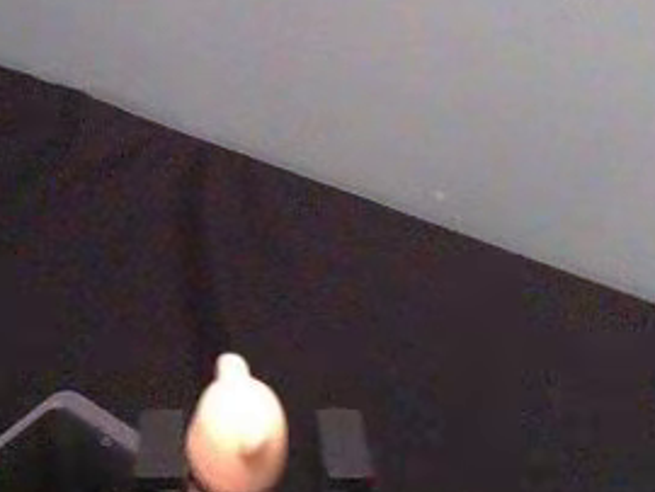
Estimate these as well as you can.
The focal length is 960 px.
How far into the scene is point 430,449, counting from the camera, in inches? 14.7 inches
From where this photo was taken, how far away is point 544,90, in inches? 16.8 inches
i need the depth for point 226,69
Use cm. 52.2 centimetres
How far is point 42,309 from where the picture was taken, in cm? 42.4 centimetres
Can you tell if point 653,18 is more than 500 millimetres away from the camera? no
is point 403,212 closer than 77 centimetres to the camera yes
